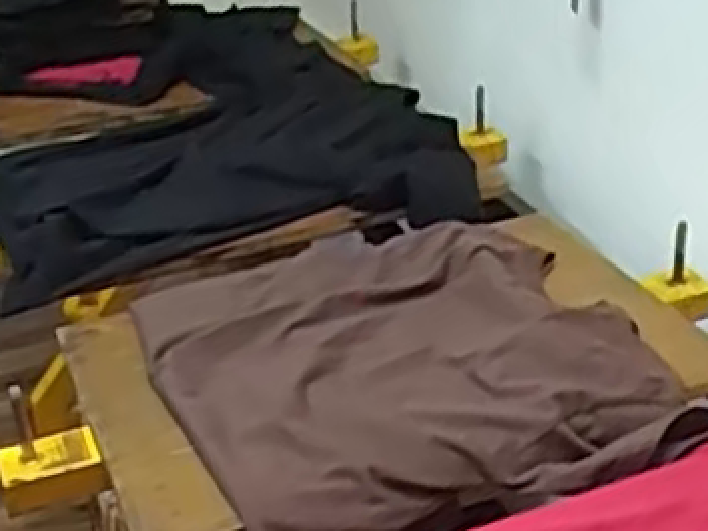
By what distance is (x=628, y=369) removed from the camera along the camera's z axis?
1.120 metres

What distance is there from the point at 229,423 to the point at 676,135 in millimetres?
657

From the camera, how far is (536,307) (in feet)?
4.006

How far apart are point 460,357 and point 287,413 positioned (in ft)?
0.662

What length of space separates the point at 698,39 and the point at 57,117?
3.212ft

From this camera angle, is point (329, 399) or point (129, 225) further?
point (129, 225)

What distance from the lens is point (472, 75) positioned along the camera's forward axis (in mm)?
1815

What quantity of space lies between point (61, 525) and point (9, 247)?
879mm

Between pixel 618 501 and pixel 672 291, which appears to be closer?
pixel 618 501

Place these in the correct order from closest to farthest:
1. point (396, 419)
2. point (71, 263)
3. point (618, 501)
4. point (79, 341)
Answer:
point (618, 501) < point (396, 419) < point (79, 341) < point (71, 263)

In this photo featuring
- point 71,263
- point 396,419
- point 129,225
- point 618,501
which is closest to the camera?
point 618,501

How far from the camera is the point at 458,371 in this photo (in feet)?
3.814

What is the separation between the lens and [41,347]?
2.605 meters

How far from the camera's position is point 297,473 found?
1008mm

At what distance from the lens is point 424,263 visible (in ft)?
4.500

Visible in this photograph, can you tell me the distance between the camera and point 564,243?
1.405 meters

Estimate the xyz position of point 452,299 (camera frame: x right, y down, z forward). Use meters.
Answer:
(0.110, 0.038, 1.307)

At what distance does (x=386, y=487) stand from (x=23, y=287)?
2.293 feet

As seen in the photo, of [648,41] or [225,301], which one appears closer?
[225,301]

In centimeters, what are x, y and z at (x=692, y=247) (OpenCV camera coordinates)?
(40.1, -2.1, 136.7)

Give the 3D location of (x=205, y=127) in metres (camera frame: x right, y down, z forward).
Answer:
(-0.229, -0.213, 1.810)

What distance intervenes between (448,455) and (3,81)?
144.9 centimetres

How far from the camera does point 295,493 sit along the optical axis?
0.995m
